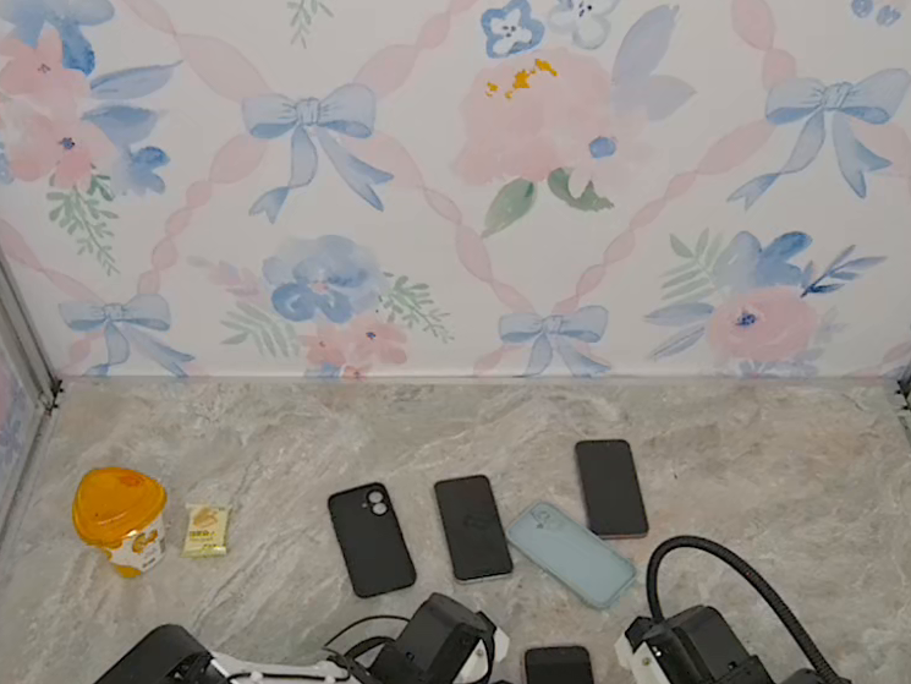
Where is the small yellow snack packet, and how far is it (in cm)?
(207, 525), 106.9 cm
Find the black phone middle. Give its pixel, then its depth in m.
(476, 537), 1.070 m
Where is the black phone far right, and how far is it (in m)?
(614, 507), 1.097 m
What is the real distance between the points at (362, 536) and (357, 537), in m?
0.007
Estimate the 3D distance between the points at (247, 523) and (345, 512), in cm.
11.7
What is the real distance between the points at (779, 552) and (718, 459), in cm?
15.0
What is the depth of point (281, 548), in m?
1.07
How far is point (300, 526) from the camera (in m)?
1.09
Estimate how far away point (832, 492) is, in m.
1.12
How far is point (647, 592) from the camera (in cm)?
82.1
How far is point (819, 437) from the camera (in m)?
1.18
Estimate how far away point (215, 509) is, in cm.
109.1
